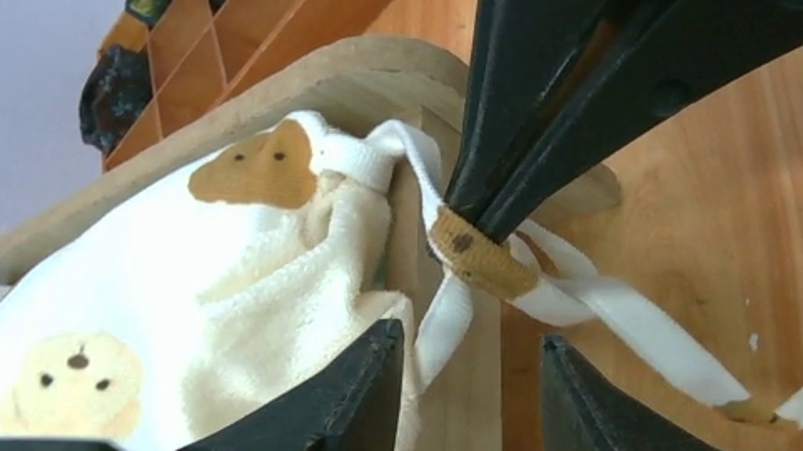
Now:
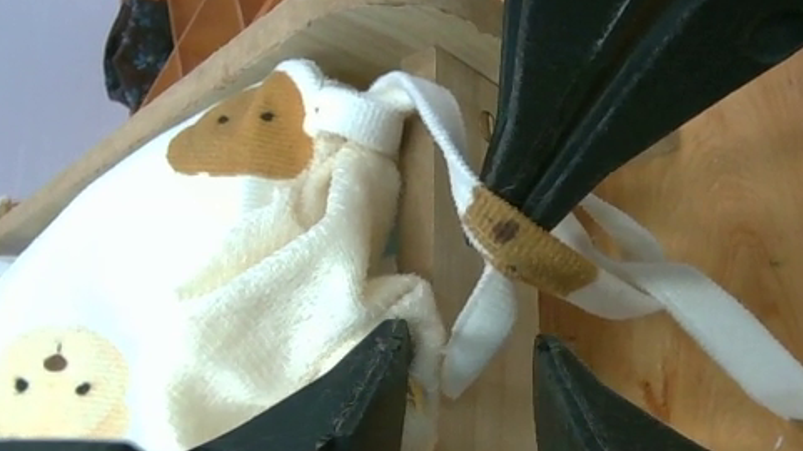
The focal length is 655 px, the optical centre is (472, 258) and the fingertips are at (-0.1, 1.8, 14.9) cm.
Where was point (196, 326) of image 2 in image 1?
[214, 326]
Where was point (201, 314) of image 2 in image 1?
[219, 316]
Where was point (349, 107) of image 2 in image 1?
[351, 151]
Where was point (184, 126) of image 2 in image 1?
[202, 162]
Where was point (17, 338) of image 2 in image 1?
[43, 339]
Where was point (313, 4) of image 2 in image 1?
[323, 66]
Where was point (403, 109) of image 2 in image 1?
[395, 154]
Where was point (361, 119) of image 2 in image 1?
[360, 161]
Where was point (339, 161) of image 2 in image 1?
[339, 194]
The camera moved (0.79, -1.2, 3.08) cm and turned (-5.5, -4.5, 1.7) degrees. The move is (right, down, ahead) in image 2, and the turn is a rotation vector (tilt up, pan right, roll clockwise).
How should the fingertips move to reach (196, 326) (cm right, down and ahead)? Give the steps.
In image 1: (214, 326)
Lens distortion: small
Without the rotation = (214, 326) rotated by (5.5, 4.5, -1.7) degrees = (274, 269)
Shift in x = 274 - 196 = 78 px
Pixels from centre = 274 - 472 = -198 px
Depth = (focal length · move right - pixels from centre · move ahead) / shift = (655 · 0.79 - (-198) · 3.08) / 78 = (517.45 - (-609.84)) / 78 = 1127.29 / 78 = 14.5 cm
Right of the camera = (x - centre x) · depth / focal length = (196 - 472) · 14.5 / 655 = -6.1 cm
Down from the camera = (y - centre y) · depth / focal length = (326 - 258) · 14.5 / 655 = 1.5 cm
From the fingertips = (right, down, depth) - fingertips = (-6.1, 1.5, 14.5) - (-0.1, 1.8, 14.9) = (-6.0, -0.3, -0.4) cm
Between the fingers? no
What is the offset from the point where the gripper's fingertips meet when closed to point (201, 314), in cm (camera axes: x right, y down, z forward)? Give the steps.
In image 1: (219, 316)
Lens distortion: small
Without the rotation = (219, 316) rotated by (5.5, 4.5, -1.7) degrees = (278, 259)
Shift in x = 278 - 201 = 77 px
Pixels from centre = 278 - 472 = -194 px
Depth = (focal length · move right - pixels from centre · move ahead) / shift = (655 · 0.79 - (-194) · 3.08) / 77 = (517.45 - (-597.52)) / 77 = 1114.97 / 77 = 14.5 cm
Right of the camera = (x - centre x) · depth / focal length = (201 - 472) · 14.5 / 655 = -6.0 cm
Down from the camera = (y - centre y) · depth / focal length = (314 - 258) · 14.5 / 655 = 1.2 cm
From the fingertips = (right, down, depth) - fingertips = (-6.0, 1.2, 14.5) - (-0.1, 1.8, 14.9) = (-5.9, -0.6, -0.4) cm
Between the fingers? no
